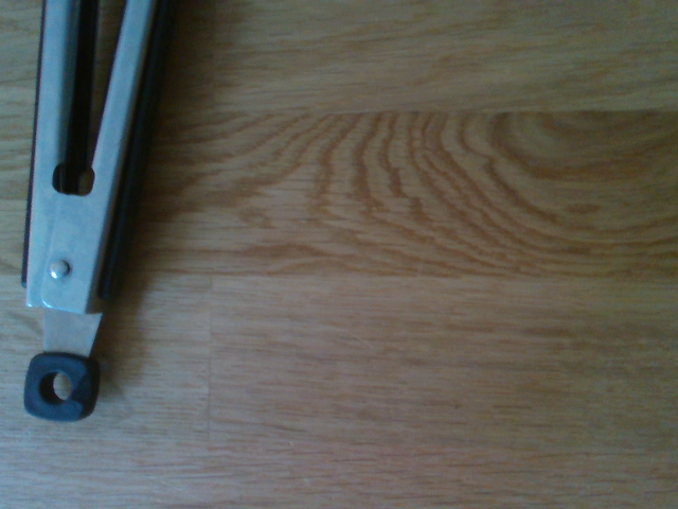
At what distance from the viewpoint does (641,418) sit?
213 mm

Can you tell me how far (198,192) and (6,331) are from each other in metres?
0.081

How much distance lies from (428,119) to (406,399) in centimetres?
9.5

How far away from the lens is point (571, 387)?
0.703 ft

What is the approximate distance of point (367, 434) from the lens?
217 millimetres

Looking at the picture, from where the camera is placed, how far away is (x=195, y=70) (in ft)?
0.724

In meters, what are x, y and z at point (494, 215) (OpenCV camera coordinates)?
(0.052, -0.011, 0.216)

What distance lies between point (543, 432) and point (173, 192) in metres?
0.148

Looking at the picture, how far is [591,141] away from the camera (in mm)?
215

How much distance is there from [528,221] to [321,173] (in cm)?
7.1

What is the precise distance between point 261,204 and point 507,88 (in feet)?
0.301

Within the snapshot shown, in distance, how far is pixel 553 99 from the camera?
216 millimetres

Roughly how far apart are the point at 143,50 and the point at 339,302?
0.332 feet

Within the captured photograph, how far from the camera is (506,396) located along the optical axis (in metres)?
0.215

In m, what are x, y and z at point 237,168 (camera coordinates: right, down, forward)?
(-0.035, -0.028, 0.220)

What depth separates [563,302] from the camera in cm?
21.5

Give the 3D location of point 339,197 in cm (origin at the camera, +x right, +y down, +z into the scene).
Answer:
(0.0, -1.7, 21.8)

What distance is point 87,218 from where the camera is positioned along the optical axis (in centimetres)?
19.9
